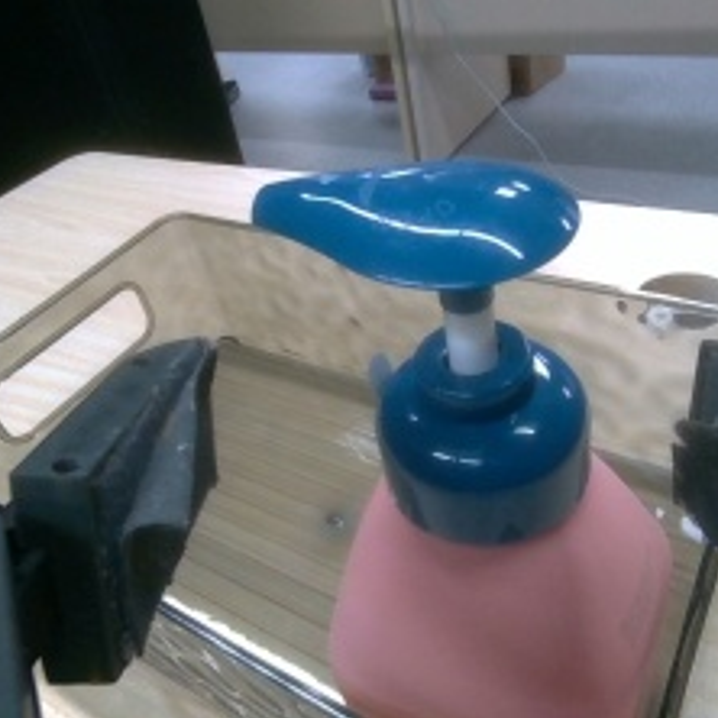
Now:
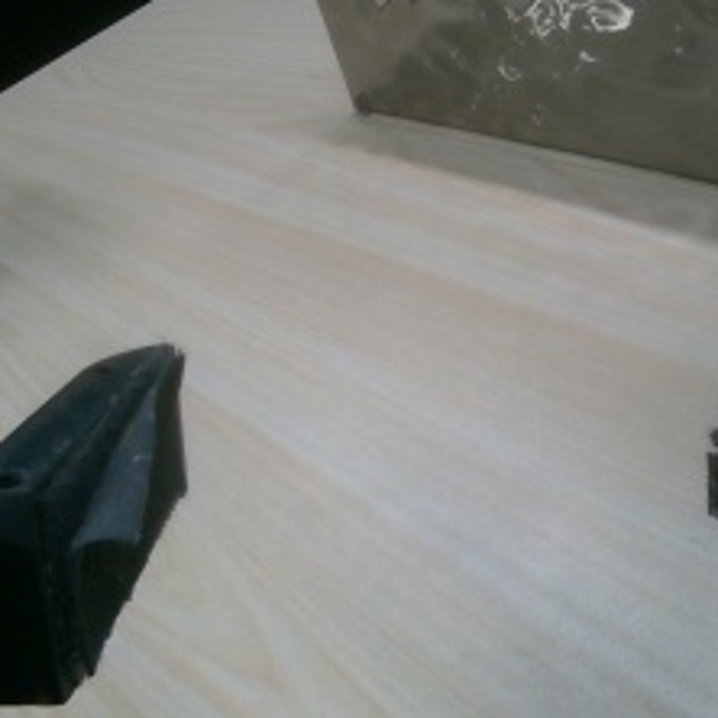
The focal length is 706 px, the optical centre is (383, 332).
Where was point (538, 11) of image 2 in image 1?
hidden
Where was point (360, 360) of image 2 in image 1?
out of view
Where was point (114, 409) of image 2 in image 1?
on the gripper
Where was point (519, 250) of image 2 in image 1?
out of view
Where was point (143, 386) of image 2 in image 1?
on the gripper
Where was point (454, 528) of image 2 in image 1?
out of view
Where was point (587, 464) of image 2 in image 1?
out of view
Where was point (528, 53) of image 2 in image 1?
hidden
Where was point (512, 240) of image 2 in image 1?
out of view
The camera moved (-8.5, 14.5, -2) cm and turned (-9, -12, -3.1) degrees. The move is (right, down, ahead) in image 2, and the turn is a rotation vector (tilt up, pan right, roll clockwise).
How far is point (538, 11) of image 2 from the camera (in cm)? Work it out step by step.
Match in image 1: hidden, so can't triangulate
Depth ≈ 23.0 cm
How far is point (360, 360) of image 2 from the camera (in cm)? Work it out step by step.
Match in image 1: out of view, so can't triangulate
Depth ≈ 22.8 cm
